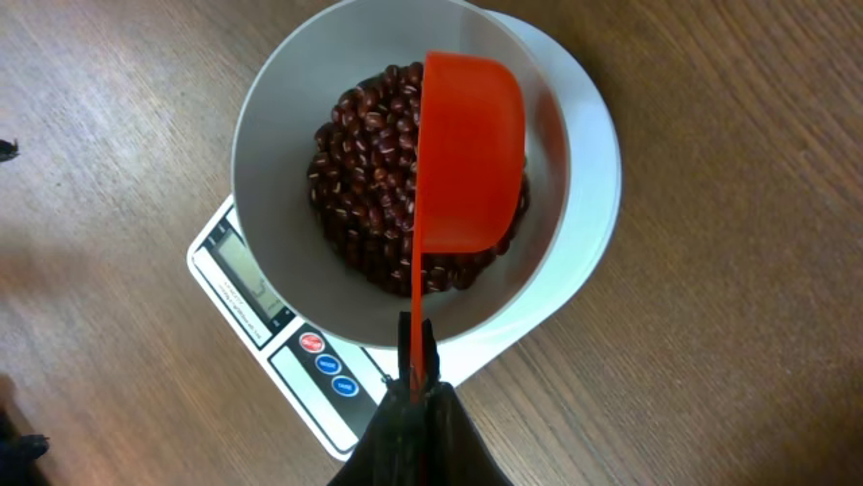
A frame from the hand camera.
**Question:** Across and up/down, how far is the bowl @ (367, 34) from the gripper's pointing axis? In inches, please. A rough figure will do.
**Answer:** 1 left and 3 up

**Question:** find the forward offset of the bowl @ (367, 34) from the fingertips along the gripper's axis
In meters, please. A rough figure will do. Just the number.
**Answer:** 0.11

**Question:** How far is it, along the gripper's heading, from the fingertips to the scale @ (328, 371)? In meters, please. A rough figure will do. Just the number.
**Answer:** 0.11

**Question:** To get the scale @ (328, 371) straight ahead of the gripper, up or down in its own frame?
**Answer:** down

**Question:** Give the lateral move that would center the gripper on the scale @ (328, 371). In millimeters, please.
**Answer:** 54 left

